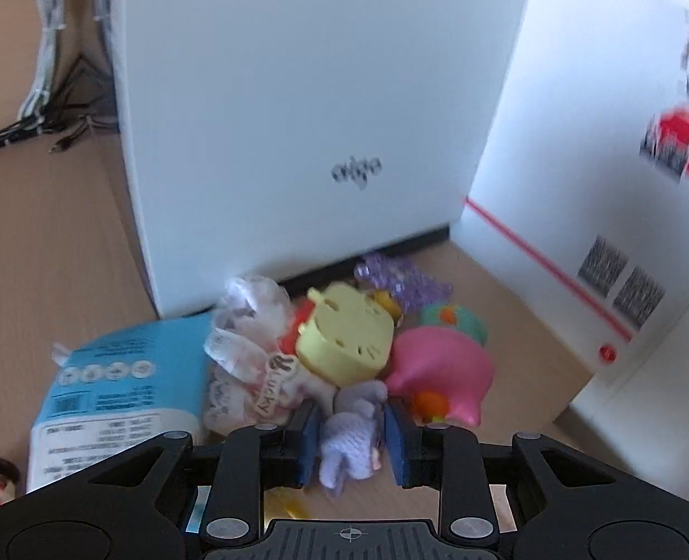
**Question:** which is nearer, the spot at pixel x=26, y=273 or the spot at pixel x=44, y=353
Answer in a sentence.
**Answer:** Of the spot at pixel x=26, y=273 and the spot at pixel x=44, y=353, the one in front from the camera's view is the spot at pixel x=44, y=353.

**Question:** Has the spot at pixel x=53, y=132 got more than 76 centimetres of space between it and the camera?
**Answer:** no

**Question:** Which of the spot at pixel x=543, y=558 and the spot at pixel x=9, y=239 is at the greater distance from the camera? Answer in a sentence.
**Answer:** From the camera's viewpoint, the farther of the spot at pixel x=543, y=558 and the spot at pixel x=9, y=239 is the spot at pixel x=9, y=239.

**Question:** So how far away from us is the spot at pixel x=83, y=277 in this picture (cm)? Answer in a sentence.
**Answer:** The camera is separated from the spot at pixel x=83, y=277 by 19.9 centimetres.

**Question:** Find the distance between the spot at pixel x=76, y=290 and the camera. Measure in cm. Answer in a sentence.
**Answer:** From the viewpoint of this photo, the spot at pixel x=76, y=290 is 19.1 centimetres away.

